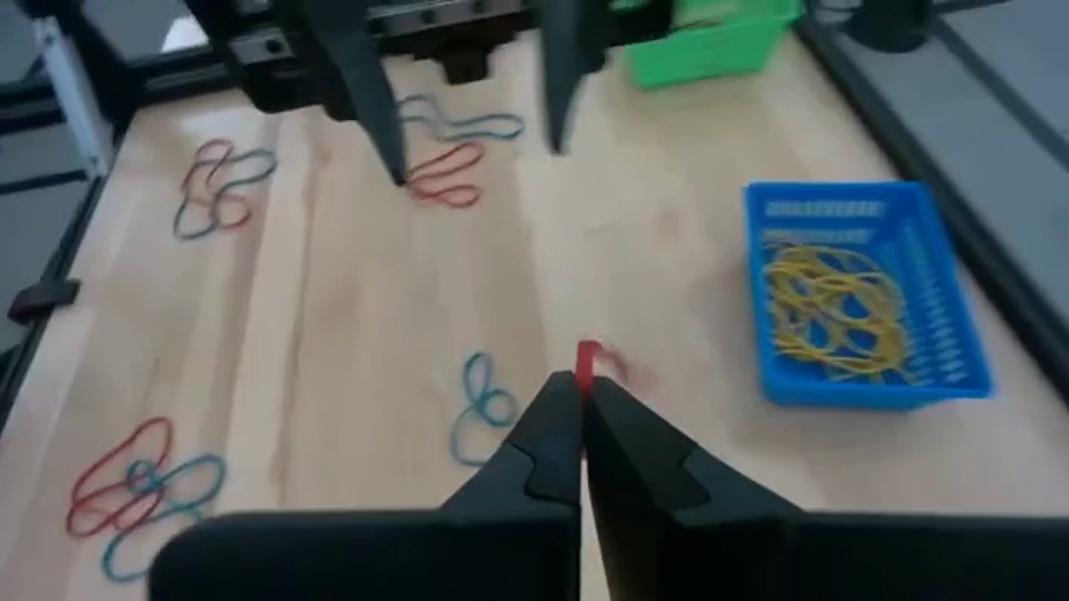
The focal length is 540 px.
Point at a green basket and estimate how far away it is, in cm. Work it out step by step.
Pixel: (729, 30)
Opposite edges: (625, 50), (787, 24)
Size in the image = sqrt((787 - 625)^2 + (50 - 24)^2) = 164 px
True size ≈ 14.3 cm
Depth = focal length * true size / size in the image = 540 * 14.3 / 164 = 47.1 cm
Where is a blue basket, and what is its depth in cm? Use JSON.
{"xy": [871, 217], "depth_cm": 37.3}
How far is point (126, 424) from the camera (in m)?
0.40
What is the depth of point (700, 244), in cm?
41.8
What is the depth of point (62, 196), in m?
0.54
